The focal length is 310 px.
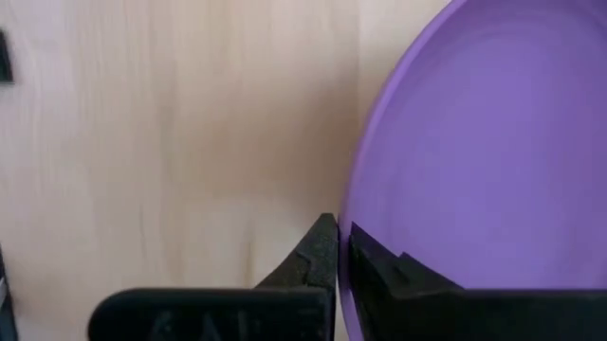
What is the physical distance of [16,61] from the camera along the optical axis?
0.470 feet

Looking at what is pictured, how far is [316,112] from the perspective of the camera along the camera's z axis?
0.171m

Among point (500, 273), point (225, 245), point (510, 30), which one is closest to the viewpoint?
point (510, 30)

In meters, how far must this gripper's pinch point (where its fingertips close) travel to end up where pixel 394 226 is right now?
0.031

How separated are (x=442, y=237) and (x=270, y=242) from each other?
3.66 inches

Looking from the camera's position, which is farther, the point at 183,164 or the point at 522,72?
the point at 183,164

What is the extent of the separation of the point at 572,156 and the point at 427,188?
0.081 m

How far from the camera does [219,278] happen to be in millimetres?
178

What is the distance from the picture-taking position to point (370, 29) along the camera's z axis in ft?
0.550

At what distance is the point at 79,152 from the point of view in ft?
0.506

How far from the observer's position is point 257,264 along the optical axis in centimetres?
18.1

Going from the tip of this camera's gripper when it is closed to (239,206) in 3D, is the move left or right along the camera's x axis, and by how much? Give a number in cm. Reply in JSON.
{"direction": "left", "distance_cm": 4.7}

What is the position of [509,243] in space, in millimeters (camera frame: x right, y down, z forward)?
(100, 35, 148)

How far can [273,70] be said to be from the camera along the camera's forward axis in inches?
6.42

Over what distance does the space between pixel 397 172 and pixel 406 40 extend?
0.302ft

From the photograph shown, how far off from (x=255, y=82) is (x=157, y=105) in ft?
0.169

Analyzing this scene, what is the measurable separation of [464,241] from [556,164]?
0.060 metres

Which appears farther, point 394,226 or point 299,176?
point 299,176

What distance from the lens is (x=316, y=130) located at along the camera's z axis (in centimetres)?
17.3

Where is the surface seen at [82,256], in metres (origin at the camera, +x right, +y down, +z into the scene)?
(-0.120, 0.046, 0.163)

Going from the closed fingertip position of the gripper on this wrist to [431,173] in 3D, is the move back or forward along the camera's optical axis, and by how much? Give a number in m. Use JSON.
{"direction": "forward", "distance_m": 0.019}

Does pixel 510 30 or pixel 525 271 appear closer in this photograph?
pixel 510 30

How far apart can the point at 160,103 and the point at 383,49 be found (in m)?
0.123

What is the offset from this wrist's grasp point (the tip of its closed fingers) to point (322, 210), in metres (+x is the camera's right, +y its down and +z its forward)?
(0.000, 0.005, 0.073)

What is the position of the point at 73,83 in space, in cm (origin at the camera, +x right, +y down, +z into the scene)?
(-11.3, -4.3, 14.8)

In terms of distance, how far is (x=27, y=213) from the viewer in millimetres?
155

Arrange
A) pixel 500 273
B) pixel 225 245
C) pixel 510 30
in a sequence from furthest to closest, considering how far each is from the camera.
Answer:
pixel 225 245 > pixel 500 273 > pixel 510 30
